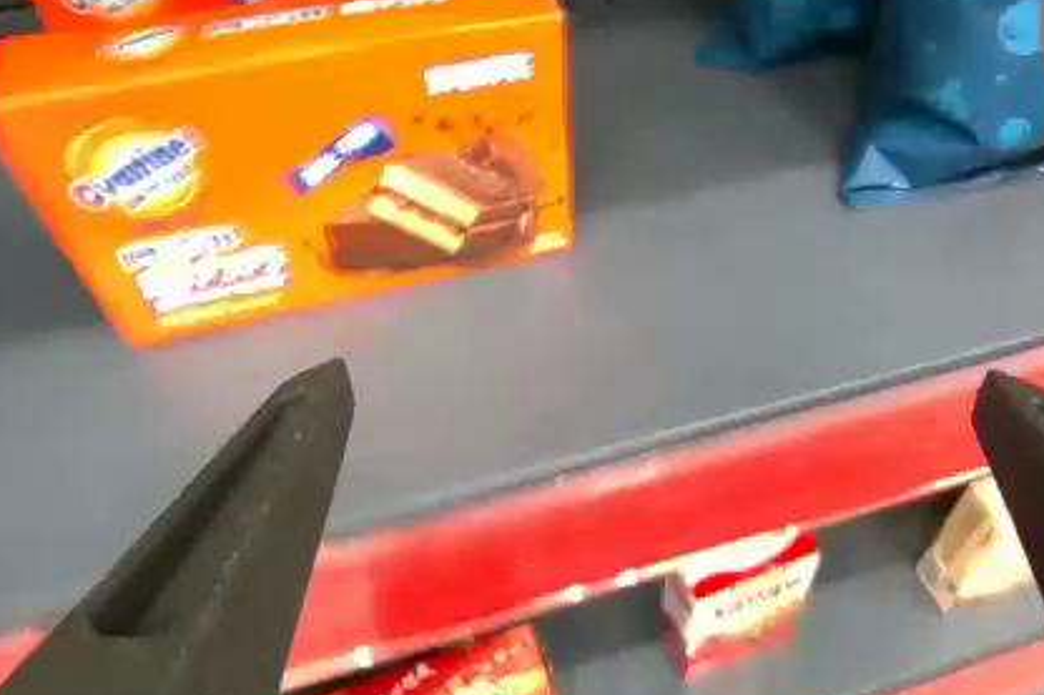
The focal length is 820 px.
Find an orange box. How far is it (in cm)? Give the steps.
Location: (282, 156)
Endpoints: (31, 198), (565, 122)
Apparent span = √((565 - 31)² + (198 - 122)²) = 539 px
Real span ≈ 17.6 cm
Depth = focal length × real span / apparent span = 820 × 17.6 / 539 = 26.8 cm
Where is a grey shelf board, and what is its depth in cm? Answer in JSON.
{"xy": [746, 302], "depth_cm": 32.6}
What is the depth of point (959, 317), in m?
0.318
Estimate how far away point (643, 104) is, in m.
0.418
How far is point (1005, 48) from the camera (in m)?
0.316
